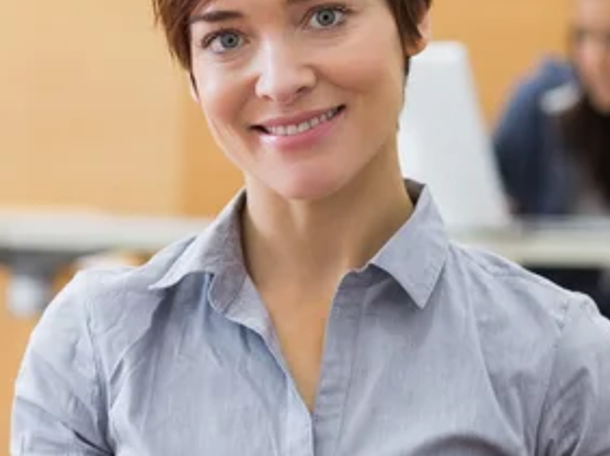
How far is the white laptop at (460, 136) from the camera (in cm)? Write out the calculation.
Edge pixels: (428, 44), (479, 231)
True span ≈ 19.0 cm
Span in pixels = √((479 − 428)² + (231 − 44)²) = 194 px
Focal length ≈ 3270 px
Distance from the camera = focal length × true span / span in pixels = 3270 × 19.0 / 194 = 320.3 cm
